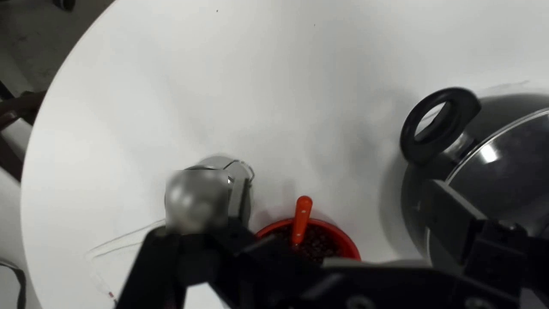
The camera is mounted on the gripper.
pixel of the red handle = (302, 214)
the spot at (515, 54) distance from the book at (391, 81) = No book in view
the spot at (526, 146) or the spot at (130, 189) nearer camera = The spot at (526, 146)
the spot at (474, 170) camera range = 31 cm
